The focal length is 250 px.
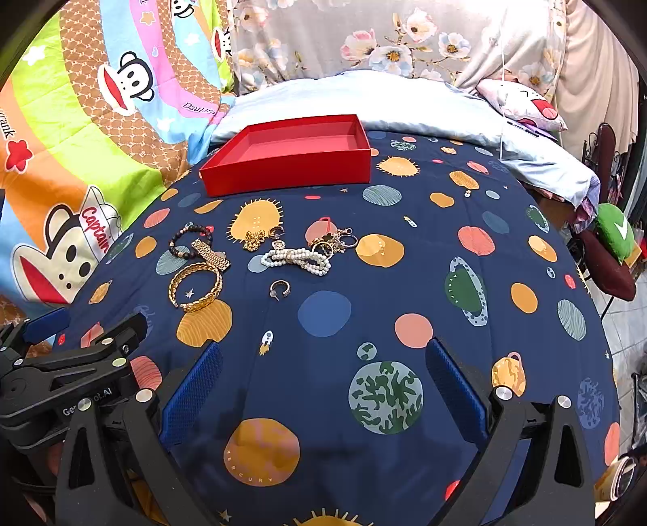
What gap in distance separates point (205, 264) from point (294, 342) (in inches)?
5.17

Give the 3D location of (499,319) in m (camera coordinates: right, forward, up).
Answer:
(0.150, 0.175, -0.041)

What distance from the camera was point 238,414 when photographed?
14.5cm

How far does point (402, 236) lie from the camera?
0.25 meters

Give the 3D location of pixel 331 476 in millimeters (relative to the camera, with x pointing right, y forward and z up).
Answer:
(4, 115, -124)

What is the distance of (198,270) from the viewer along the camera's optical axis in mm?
240

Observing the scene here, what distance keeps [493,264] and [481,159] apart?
0.34 metres

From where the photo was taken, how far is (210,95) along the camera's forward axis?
61.2 cm

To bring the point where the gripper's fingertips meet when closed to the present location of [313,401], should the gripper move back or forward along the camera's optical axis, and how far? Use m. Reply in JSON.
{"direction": "forward", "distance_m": 0.021}

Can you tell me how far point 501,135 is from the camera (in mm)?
437

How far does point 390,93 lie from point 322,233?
860 millimetres

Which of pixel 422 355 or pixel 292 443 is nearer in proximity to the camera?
pixel 292 443

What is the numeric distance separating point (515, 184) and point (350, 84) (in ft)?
3.03

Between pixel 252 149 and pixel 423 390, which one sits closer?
pixel 423 390

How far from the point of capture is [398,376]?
15.7 centimetres

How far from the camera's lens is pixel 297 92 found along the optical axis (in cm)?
85.3

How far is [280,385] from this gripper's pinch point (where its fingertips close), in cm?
6.0

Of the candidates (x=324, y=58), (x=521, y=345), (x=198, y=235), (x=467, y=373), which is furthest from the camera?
(x=324, y=58)

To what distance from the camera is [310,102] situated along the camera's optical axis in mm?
641

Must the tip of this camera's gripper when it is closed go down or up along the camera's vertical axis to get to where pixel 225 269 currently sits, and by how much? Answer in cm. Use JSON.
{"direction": "up", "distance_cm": 3.9}

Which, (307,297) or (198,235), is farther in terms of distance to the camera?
(198,235)

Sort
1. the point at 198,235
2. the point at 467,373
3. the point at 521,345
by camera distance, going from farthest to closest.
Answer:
the point at 198,235 > the point at 521,345 > the point at 467,373

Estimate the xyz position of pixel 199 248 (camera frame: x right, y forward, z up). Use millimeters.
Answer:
(-137, 250, 26)

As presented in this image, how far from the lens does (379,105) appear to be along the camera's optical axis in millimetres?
584

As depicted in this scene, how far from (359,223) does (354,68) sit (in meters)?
1.19

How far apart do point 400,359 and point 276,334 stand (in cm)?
9.4

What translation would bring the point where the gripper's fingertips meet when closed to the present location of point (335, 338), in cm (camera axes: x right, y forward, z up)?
(0.7, 5.3, -1.2)
